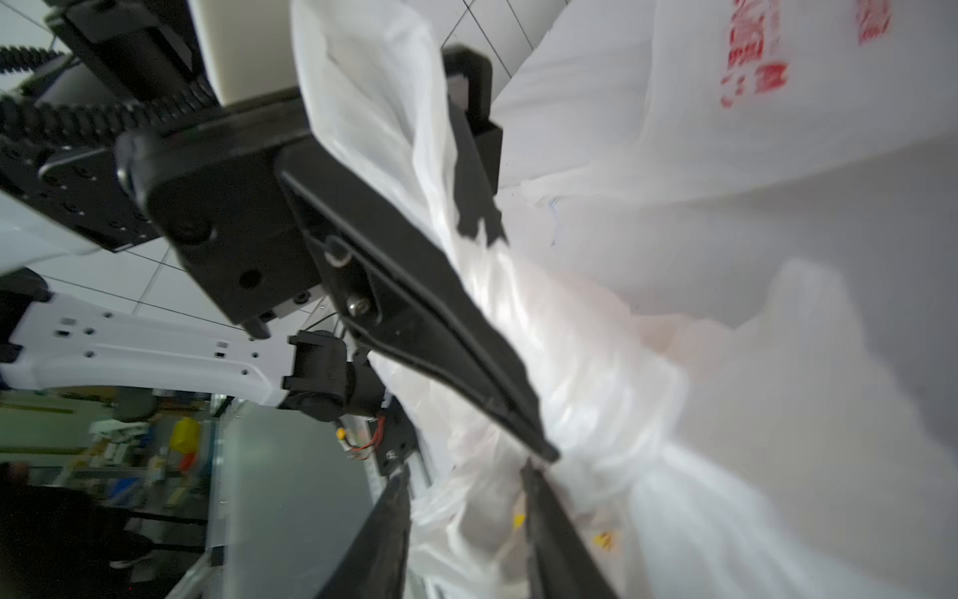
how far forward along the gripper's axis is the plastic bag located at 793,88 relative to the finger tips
Something like 0.252 m.
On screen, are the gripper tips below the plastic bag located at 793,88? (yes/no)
Yes.
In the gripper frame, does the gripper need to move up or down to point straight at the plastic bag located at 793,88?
Shift up.
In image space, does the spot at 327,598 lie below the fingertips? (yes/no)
Yes.
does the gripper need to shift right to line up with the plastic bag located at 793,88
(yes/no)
yes
